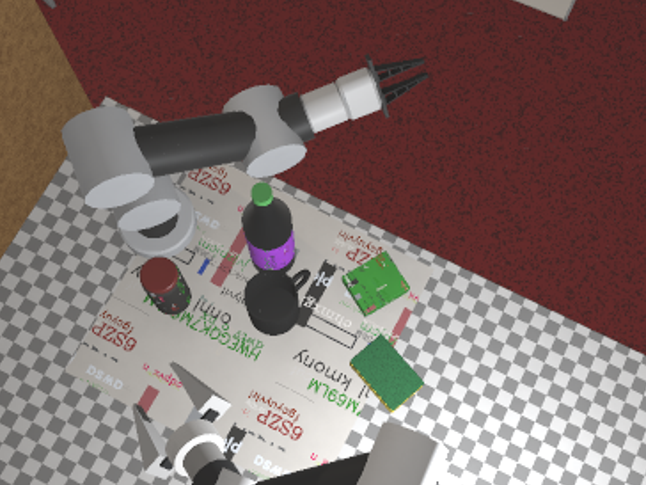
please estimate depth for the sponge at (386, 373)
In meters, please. 1.50
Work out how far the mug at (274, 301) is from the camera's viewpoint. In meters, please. 1.57
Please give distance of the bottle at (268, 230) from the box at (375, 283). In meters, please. 0.25
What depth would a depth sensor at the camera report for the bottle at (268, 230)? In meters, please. 1.39
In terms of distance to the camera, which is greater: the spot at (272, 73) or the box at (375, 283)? spot at (272, 73)
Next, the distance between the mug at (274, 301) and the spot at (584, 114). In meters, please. 1.39
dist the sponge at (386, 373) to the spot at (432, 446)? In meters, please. 0.45
